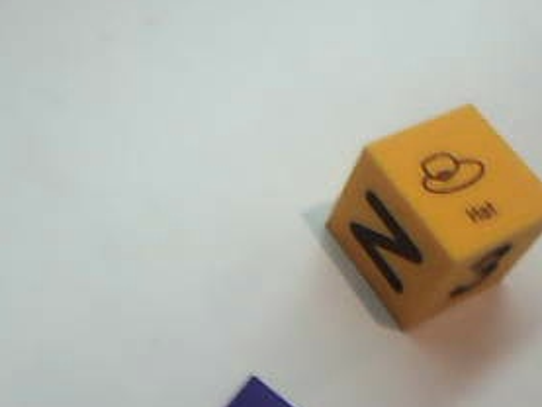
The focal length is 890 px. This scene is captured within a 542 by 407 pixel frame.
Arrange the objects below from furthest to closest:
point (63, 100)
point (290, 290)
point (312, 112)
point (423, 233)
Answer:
1. point (312, 112)
2. point (63, 100)
3. point (290, 290)
4. point (423, 233)

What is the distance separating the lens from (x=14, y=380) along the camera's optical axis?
0.909 ft

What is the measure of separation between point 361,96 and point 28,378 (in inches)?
7.15

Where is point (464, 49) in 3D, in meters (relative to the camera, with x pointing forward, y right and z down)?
(0.411, 0.090, -0.071)

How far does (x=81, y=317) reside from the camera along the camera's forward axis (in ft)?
0.963

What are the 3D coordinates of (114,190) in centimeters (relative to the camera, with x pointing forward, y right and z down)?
(32.4, -5.7, -0.5)

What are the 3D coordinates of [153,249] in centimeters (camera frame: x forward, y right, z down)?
(31.4, -4.1, 1.6)

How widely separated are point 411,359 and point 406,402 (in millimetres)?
16

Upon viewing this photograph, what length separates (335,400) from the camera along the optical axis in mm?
297

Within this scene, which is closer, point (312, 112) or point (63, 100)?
point (63, 100)

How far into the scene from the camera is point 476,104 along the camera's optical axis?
0.392m

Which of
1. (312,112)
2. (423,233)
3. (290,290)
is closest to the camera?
(423,233)

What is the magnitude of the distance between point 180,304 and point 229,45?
128 mm

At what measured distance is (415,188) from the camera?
11.48 inches

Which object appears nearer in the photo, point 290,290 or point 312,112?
point 290,290

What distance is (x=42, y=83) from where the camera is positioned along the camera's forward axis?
34.5cm

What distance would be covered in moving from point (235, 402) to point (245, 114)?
151 millimetres

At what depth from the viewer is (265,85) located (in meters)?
0.371

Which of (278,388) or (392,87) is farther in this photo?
(392,87)

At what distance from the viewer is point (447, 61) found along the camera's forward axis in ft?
1.326

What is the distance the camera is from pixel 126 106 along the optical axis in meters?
0.348

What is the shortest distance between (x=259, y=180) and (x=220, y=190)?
1.7 centimetres

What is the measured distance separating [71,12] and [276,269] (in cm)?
14.4
